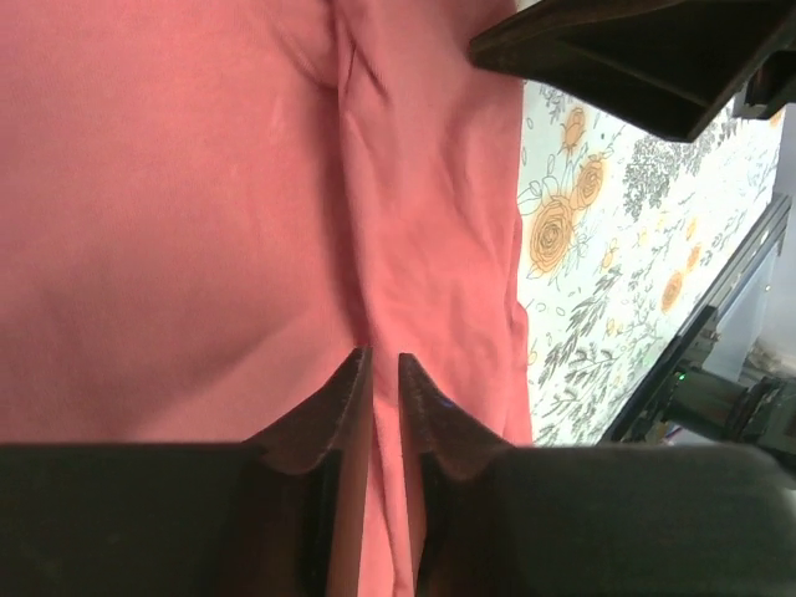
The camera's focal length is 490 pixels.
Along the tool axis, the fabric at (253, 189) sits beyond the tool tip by 0.038 m.
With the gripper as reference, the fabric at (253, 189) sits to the left.
